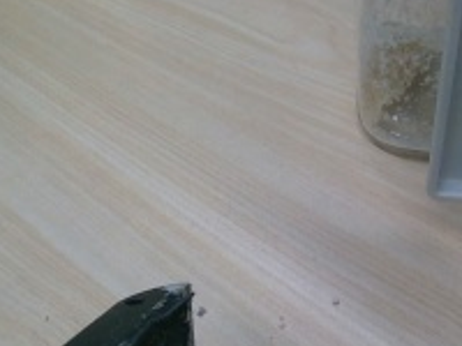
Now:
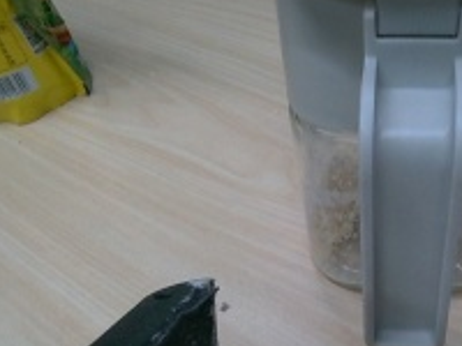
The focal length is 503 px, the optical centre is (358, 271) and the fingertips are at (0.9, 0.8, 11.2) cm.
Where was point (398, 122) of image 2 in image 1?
out of view
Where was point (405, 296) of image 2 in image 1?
out of view
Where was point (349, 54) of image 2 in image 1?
out of view
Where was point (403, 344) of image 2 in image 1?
out of view
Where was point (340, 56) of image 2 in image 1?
out of view
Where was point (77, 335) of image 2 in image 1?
[109, 187]
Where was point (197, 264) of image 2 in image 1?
[234, 124]
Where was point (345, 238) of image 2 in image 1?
[397, 99]
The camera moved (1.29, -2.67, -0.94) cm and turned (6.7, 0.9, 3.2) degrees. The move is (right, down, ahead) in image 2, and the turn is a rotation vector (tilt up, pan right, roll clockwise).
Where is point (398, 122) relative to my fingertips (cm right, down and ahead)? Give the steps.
Same point in image 1: out of view, so can't triangulate
Depth ≈ 10.6 cm
Right of the camera = (x - centre x) * depth / focal length = (398 - 358) * 10.6 / 503 = 0.8 cm
Down from the camera = (y - centre y) * depth / focal length = (122 - 271) * 10.6 / 503 = -3.1 cm
Offset = (right, down, depth) - fingertips = (0.8, -3.1, 10.6) - (0.9, 0.8, 11.2) = (-0.1, -3.9, -0.6) cm
Would the fingertips close on that exact spot? no
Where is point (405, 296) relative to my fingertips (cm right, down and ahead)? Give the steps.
Same point in image 1: out of view, so can't triangulate
Depth ≈ 12.9 cm
Right of the camera = (x - centre x) * depth / focal length = (405 - 358) * 12.9 / 503 = 1.2 cm
Down from the camera = (y - centre y) * depth / focal length = (296 - 271) * 12.9 / 503 = 0.6 cm
Offset = (right, down, depth) - fingertips = (1.2, 0.6, 12.9) - (0.9, 0.8, 11.2) = (0.3, -0.2, 1.7) cm
Would the fingertips close on that exact spot? no
